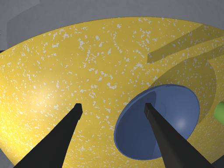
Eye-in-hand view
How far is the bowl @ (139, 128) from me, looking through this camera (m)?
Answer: Approx. 0.254 m
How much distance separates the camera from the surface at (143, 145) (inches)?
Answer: Approx. 9.5 in
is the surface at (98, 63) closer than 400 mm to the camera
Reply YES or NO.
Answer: YES
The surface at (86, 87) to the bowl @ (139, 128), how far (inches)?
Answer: Approx. 6.4 in
